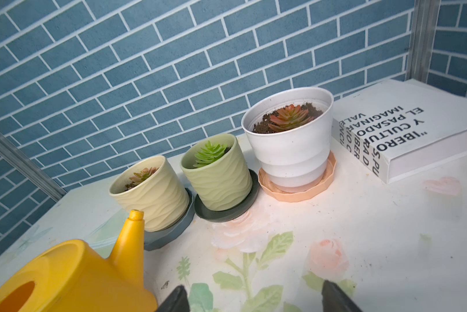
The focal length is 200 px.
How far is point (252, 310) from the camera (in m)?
0.221
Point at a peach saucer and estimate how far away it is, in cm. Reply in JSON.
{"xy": [269, 187], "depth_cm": 35.6}
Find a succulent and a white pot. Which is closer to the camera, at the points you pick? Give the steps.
Succulent: pixel (292, 117), depth ≈ 28.8 cm
White pot: pixel (291, 152), depth ≈ 25.9 cm
Depths: 25.9 < 28.8
Closer to the camera: white pot
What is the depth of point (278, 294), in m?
0.224
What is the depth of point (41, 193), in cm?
68.9
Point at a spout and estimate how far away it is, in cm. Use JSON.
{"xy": [127, 254], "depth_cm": 23.0}
